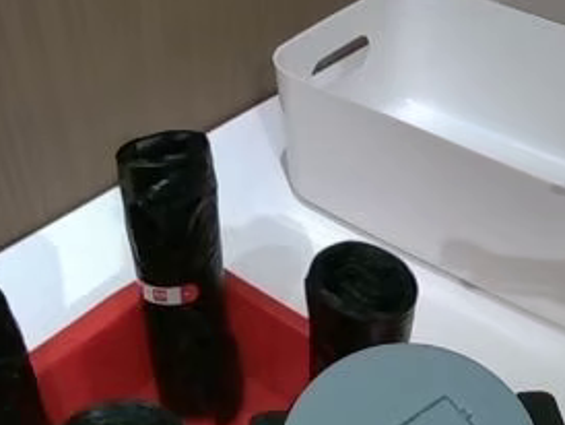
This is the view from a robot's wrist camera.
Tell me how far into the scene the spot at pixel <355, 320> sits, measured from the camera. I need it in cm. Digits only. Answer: 31.6
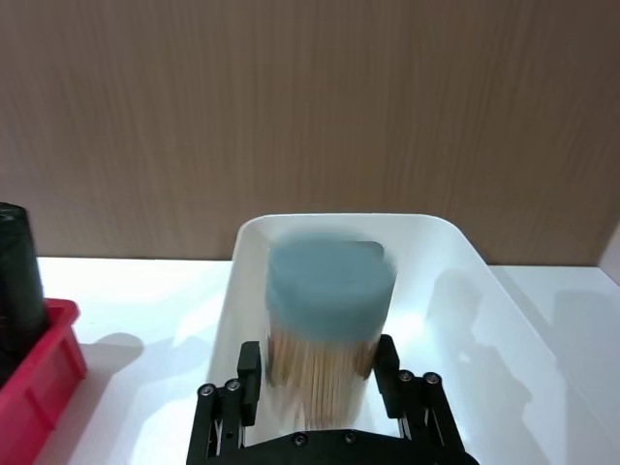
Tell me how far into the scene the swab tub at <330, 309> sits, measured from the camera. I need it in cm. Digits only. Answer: 11.7
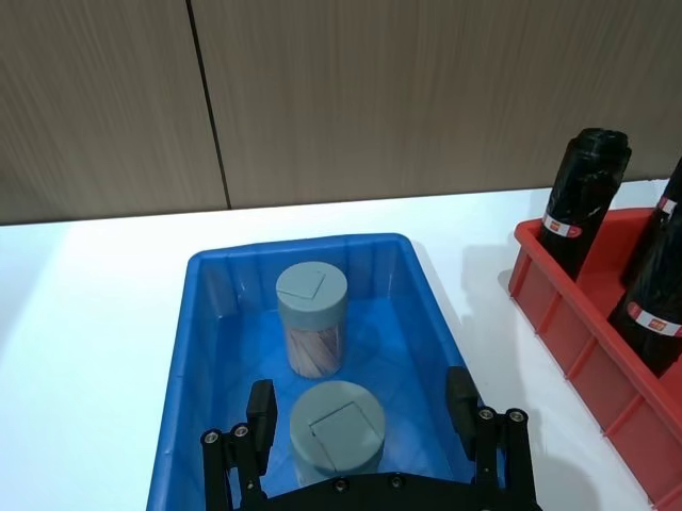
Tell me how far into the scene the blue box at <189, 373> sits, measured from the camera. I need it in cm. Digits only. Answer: 24.9
